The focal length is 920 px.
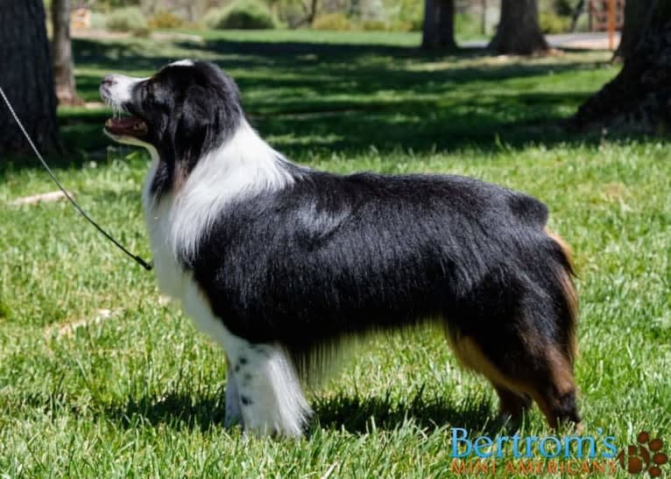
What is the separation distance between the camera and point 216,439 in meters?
3.33

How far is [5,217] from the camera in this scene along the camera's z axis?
6781 millimetres

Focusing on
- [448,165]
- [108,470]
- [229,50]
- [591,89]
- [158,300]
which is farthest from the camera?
[229,50]

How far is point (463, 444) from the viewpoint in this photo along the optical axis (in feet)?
11.1

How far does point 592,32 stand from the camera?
131 feet

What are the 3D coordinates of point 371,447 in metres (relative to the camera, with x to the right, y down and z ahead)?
(0.13, 0.74, 3.24)

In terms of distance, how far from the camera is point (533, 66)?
2186cm

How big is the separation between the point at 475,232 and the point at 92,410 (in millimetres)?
1760

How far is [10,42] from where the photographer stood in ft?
28.7

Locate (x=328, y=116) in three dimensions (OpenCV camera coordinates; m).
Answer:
(-0.11, -1.81, 13.55)

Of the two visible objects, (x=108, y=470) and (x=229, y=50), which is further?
(x=229, y=50)

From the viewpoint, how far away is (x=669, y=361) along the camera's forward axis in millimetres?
4145

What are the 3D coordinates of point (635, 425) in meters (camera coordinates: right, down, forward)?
(1.14, 0.70, 3.48)

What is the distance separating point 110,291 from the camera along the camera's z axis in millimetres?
5391

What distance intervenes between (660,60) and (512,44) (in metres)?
16.2

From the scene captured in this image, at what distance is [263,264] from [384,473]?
84 centimetres

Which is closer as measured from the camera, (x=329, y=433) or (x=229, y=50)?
(x=329, y=433)

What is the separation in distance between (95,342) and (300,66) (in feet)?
73.0

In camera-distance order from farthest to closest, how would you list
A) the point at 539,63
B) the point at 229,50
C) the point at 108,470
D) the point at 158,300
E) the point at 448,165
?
1. the point at 229,50
2. the point at 539,63
3. the point at 448,165
4. the point at 158,300
5. the point at 108,470

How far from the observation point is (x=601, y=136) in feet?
30.6

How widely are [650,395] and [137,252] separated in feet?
11.4

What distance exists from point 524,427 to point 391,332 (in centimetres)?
64

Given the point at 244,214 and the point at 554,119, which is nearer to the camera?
the point at 244,214
